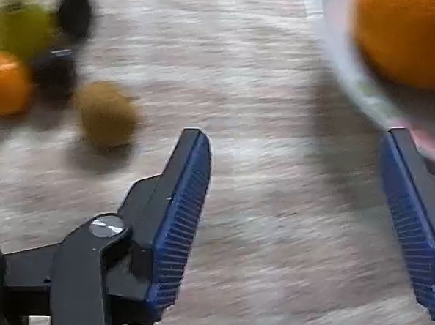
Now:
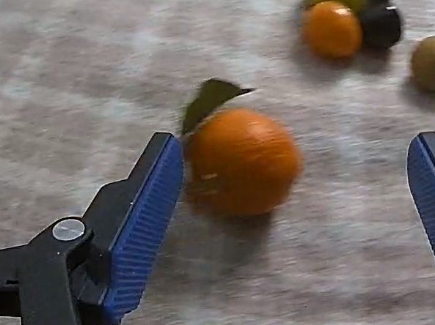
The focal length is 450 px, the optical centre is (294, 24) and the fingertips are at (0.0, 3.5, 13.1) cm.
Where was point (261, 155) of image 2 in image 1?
out of view
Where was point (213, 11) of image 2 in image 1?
out of view
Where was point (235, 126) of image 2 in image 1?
out of view
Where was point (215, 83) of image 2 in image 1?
out of view
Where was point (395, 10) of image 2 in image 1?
[67, 53]
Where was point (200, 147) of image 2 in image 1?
out of view
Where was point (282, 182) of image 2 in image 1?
out of view
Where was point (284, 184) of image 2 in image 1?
out of view
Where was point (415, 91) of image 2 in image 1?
[86, 148]
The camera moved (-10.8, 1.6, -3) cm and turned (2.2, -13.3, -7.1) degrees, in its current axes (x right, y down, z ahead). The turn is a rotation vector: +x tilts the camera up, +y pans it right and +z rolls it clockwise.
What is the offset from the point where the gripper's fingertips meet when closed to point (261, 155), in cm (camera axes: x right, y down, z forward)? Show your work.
In image 1: out of view, so can't triangulate
Depth ≈ 13.8 cm
Right of the camera ≈ -1.1 cm
Down from the camera ≈ 4.2 cm
From the fingertips = (right, down, depth) - fingertips = (-1.1, 4.2, 13.8) - (0.0, 3.5, 13.1) = (-1.1, 0.7, 0.7) cm
Between the fingers? maybe
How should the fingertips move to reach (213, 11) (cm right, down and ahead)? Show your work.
In image 1: out of view, so can't triangulate
Depth ≈ 22.5 cm
Right of the camera = (x - centre x) · depth / focal length = (213 - 294) · 22.5 / 450 = -4.0 cm
Down from the camera = (y - centre y) · depth / focal length = (11 - 24) · 22.5 / 450 = -0.7 cm
From the fingertips = (right, down, depth) - fingertips = (-4.0, -0.7, 22.5) - (0.0, 3.5, 13.1) = (-4.0, -4.2, 9.4) cm
Between the fingers? no
